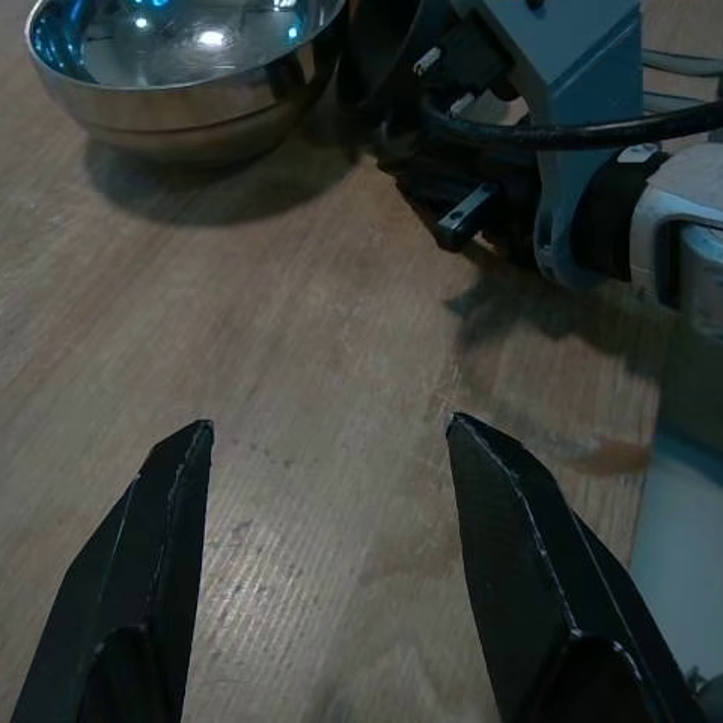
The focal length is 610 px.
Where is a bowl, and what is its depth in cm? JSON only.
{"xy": [183, 68], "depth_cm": 35.8}
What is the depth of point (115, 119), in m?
0.283
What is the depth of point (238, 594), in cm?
21.5
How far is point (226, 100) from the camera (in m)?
0.280
